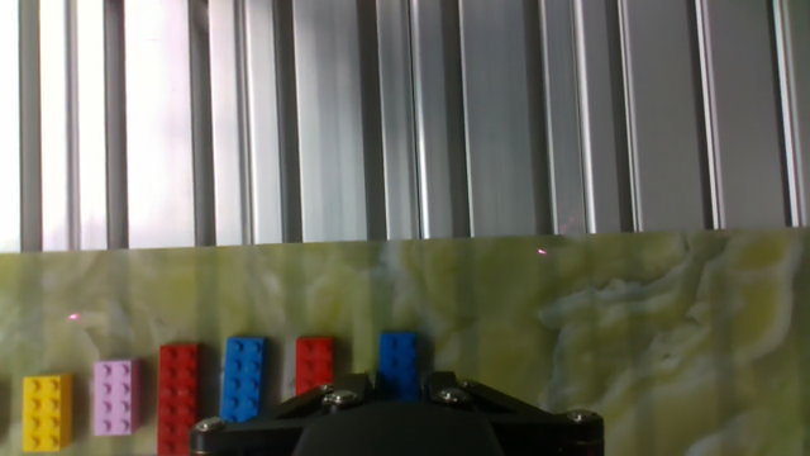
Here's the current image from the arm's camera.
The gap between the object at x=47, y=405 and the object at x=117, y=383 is 12 mm.
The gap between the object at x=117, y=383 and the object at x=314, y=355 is 69 mm.
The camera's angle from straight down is 4 deg.
